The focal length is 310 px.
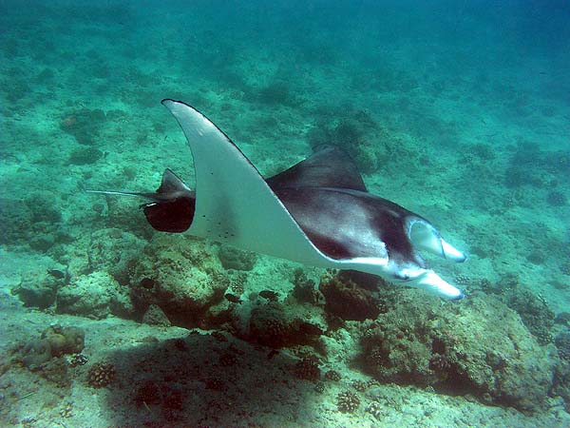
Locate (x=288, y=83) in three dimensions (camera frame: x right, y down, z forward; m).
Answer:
(0.21, -8.06, 19.39)

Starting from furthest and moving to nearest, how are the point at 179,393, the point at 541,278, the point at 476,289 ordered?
the point at 541,278 → the point at 476,289 → the point at 179,393

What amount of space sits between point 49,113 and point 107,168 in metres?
5.25

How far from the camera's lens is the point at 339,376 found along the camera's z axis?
3998 mm

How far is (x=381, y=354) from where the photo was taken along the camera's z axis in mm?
4238

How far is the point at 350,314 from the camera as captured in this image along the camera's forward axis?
502 centimetres

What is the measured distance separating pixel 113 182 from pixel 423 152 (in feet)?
40.1

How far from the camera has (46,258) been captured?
245 inches

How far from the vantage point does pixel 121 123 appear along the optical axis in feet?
39.5

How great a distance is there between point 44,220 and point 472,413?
8617 millimetres

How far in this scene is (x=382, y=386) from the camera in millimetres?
4043

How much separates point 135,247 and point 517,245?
11121mm

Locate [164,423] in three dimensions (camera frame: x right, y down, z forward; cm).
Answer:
(-107, 186, 279)

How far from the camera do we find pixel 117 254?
5.52 m

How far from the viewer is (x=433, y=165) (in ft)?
43.9

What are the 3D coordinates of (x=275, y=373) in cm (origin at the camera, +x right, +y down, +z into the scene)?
(-10, 185, 365)

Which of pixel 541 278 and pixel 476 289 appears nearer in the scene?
pixel 476 289

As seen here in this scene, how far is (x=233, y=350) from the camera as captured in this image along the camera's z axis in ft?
12.5

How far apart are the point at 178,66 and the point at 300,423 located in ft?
72.9

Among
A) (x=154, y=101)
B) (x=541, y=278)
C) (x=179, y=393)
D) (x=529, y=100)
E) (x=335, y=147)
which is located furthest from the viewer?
(x=529, y=100)

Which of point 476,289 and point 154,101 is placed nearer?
point 476,289

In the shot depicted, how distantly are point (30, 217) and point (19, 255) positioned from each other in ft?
3.50

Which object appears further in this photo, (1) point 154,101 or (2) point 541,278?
(1) point 154,101
